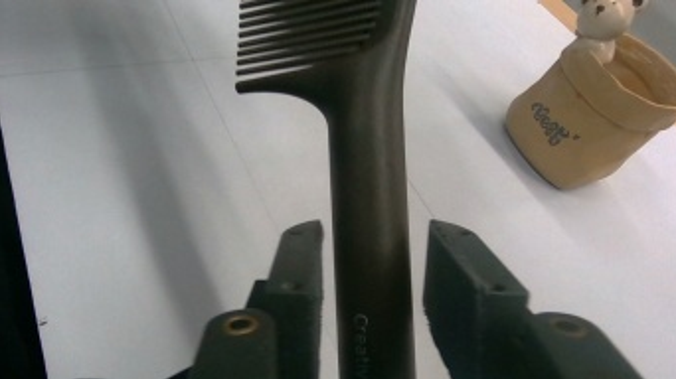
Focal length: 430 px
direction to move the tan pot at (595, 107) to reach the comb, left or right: left
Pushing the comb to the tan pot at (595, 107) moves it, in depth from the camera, farther
